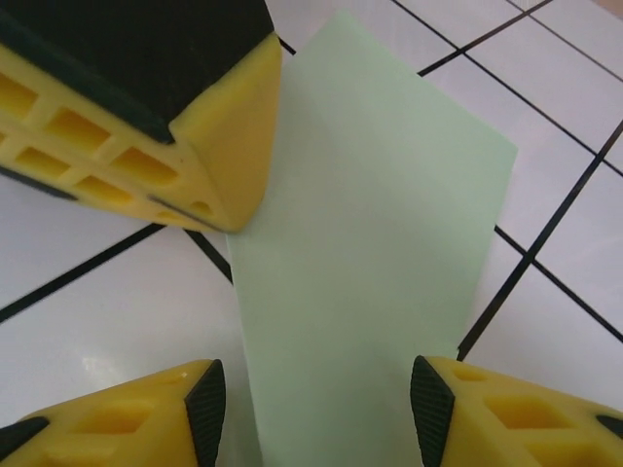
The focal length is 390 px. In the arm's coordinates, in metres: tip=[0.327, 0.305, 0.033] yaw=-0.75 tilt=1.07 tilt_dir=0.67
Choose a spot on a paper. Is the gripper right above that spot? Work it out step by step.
Paper: pixel (360, 263)
Where the gripper would land: (300, 397)
Gap right in the picture ~ 0.021 m
Gap up in the picture ~ 0.046 m
Picture right, in the arm's axes = (cos(yaw), sin(yaw)) = (cos(-0.75), sin(-0.75)) = (0.732, -0.682)
Picture up, in the arm's axes = (-sin(yaw), cos(yaw)) = (0.682, 0.732)
Move = gap right * picture right + gap up * picture up = 0.021 * (0.732, -0.682) + 0.046 * (0.682, 0.732) = (0.047, 0.019) m
Goal = tip + move = (0.327, 0.305) + (0.047, 0.019) = (0.374, 0.324) m
Distance to move = sqrt(0.047**2 + 0.019**2) = 0.051 m
Lined up (within 0.02 m)? 0.051 >= 0.02, so no
